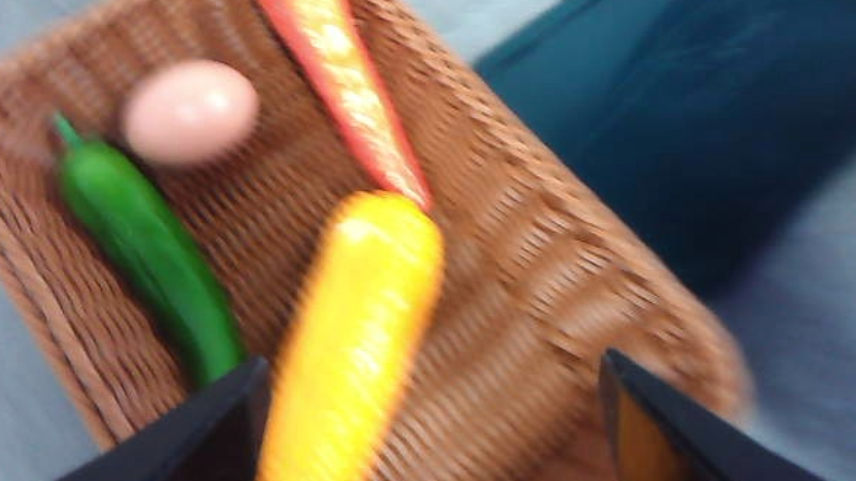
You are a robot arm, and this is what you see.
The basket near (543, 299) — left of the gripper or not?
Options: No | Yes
No
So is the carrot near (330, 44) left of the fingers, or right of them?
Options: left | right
left
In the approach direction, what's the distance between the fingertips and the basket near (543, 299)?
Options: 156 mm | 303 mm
156 mm
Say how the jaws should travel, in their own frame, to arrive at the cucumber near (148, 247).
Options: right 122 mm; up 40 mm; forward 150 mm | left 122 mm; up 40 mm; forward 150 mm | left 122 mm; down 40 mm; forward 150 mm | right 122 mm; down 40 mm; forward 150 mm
left 122 mm; down 40 mm; forward 150 mm
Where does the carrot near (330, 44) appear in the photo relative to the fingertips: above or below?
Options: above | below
above
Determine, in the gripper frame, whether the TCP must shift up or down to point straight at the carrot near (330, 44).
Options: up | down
up
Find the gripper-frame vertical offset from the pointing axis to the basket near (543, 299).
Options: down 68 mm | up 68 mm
down 68 mm
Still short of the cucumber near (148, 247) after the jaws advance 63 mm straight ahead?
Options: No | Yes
Yes
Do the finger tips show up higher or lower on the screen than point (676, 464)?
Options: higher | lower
higher
